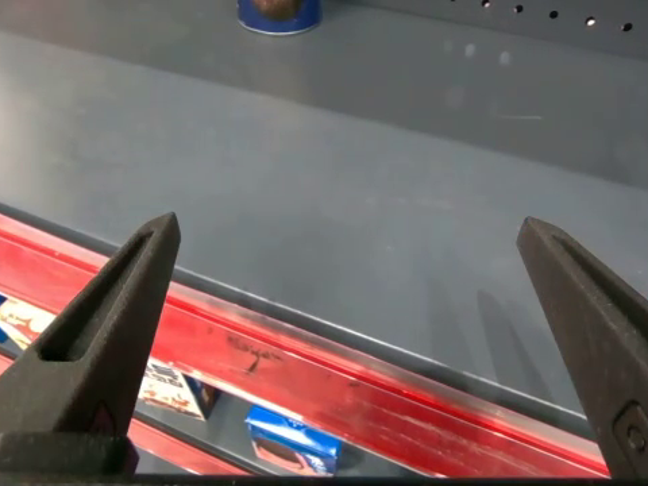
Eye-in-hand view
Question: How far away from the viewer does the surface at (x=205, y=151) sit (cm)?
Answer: about 27.2 cm

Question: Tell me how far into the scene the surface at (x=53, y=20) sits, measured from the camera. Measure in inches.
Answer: about 14.8 in

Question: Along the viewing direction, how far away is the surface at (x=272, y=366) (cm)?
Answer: about 20.9 cm

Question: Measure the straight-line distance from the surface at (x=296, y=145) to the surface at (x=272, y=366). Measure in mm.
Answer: about 140 mm

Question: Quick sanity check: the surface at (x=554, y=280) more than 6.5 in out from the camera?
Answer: no

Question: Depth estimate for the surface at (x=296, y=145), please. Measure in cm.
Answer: about 27.9 cm

